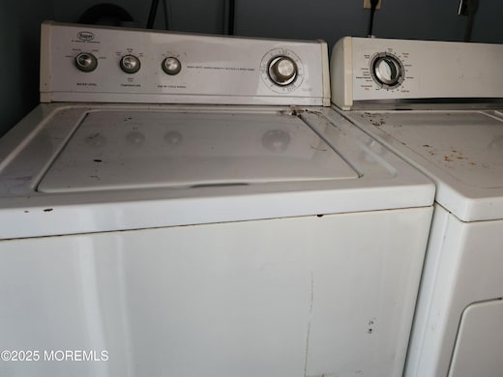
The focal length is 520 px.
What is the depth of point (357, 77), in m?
1.226
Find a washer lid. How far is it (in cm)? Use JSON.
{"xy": [189, 152], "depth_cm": 89.4}
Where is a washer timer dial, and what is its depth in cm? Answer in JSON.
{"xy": [281, 71], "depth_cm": 120.8}
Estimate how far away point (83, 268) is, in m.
0.732
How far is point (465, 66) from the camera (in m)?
1.314
